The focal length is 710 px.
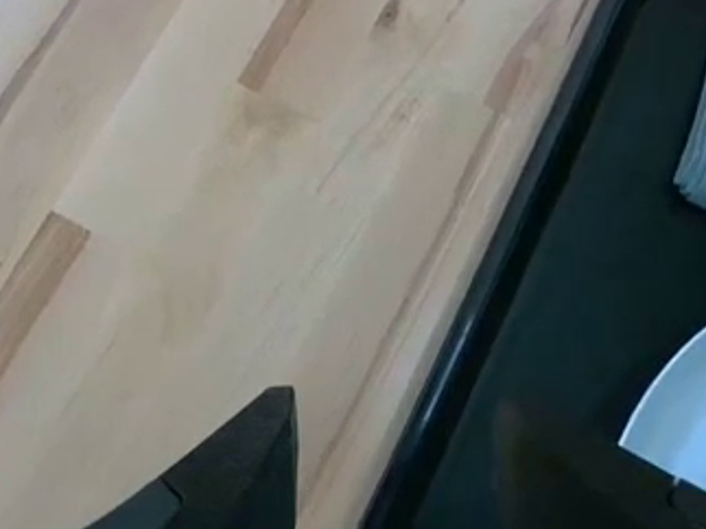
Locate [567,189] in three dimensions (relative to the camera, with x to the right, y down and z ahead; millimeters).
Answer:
(102, -36, 343)

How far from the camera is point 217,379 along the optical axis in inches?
12.32

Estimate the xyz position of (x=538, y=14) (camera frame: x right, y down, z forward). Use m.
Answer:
(0.094, -0.126, 0.366)

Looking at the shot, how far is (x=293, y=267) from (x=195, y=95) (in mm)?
98

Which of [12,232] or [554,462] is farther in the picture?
[12,232]

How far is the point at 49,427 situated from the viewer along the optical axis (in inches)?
11.94

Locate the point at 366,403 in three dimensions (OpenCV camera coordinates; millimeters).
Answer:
(6, 62, 315)

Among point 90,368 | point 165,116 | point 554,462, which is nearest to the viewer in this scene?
point 554,462

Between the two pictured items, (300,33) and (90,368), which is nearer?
(90,368)

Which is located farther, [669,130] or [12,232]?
[669,130]

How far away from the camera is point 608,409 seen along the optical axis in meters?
0.321

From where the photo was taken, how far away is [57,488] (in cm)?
29.8

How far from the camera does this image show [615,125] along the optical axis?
35.3 cm

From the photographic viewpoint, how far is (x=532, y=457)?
8.8 cm

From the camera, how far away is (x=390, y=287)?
328 mm

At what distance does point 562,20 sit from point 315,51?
12.6cm

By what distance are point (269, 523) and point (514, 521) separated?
1.33 inches

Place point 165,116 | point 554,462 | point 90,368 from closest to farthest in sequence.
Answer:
point 554,462 < point 90,368 < point 165,116

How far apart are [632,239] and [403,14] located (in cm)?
15.8

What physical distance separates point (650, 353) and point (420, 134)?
148 mm

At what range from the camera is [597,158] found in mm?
348

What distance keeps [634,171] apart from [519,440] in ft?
0.937

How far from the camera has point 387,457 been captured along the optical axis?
12.23 inches
